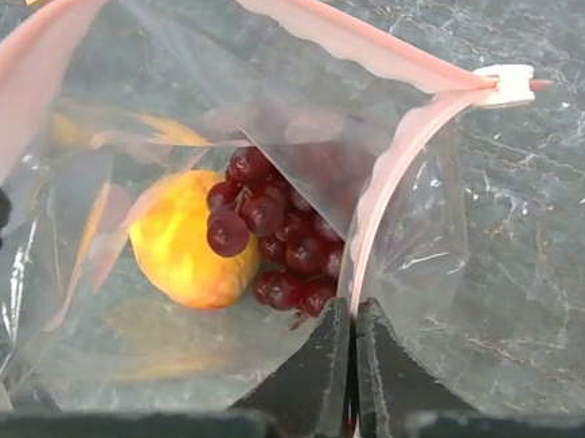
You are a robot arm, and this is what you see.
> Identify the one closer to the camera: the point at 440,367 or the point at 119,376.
The point at 440,367.
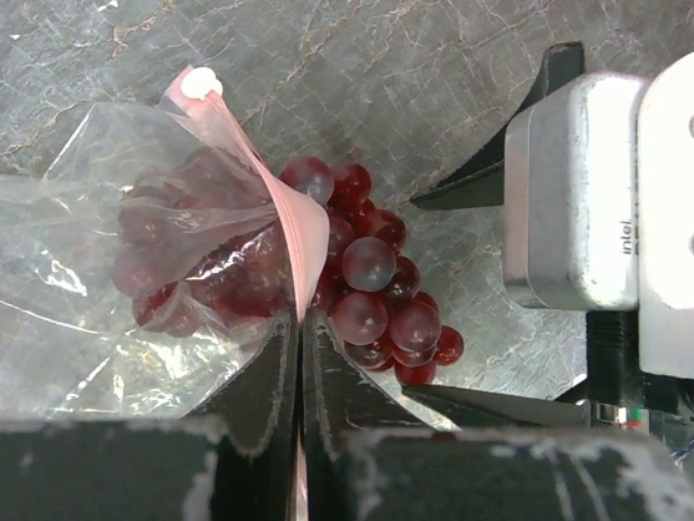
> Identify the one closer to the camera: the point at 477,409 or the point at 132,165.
The point at 477,409.
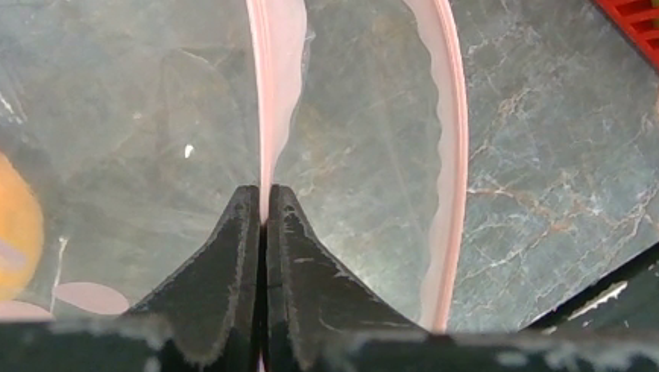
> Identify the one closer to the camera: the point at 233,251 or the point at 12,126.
The point at 233,251.
